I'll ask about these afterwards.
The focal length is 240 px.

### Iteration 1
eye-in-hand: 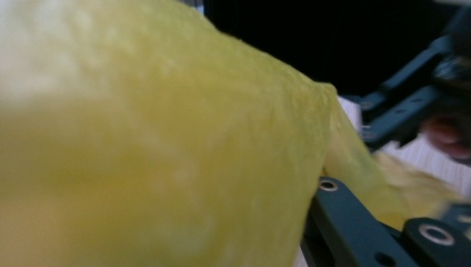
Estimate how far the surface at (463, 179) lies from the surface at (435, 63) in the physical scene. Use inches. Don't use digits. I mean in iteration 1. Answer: fourteen inches
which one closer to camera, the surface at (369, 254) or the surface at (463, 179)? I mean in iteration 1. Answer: the surface at (369, 254)

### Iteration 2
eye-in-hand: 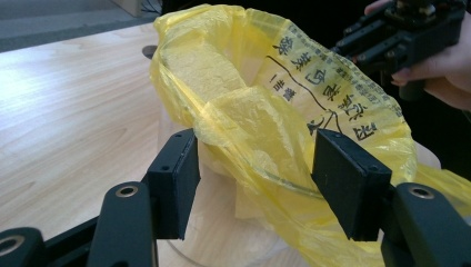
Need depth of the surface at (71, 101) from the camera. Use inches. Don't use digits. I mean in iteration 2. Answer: eleven inches
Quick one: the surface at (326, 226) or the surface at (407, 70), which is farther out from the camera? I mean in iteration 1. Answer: the surface at (407, 70)
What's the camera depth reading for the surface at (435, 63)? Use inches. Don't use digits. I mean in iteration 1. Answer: six inches
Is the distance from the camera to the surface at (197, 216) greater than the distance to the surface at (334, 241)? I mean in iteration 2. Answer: yes
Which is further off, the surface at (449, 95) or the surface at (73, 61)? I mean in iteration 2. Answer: the surface at (73, 61)
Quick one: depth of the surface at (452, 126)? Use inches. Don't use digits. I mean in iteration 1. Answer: six inches
